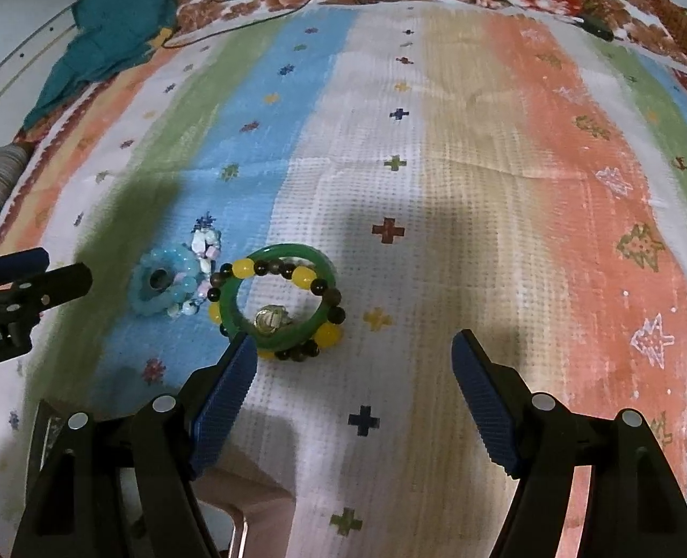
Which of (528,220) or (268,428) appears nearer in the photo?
(268,428)

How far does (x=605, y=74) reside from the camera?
0.873ft

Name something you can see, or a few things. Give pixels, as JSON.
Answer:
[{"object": "bangle", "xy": [286, 303]}]

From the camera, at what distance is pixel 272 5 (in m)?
0.479

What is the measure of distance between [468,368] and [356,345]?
3.57 inches

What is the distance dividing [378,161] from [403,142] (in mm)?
29

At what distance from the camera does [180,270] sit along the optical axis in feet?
0.735

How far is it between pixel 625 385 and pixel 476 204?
6.16 inches

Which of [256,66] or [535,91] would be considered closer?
[535,91]

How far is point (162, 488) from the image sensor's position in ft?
0.155

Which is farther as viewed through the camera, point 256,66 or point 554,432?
point 256,66

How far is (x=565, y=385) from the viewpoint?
147 millimetres

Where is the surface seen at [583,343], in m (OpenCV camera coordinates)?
(0.140, 0.041, 0.154)

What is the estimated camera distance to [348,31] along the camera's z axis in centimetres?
36.2

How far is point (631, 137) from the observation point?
21.5cm

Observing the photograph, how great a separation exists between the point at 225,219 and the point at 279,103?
0.485 feet

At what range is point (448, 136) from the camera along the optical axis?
0.236m

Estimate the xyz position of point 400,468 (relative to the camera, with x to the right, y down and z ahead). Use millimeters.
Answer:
(27, 95, 144)
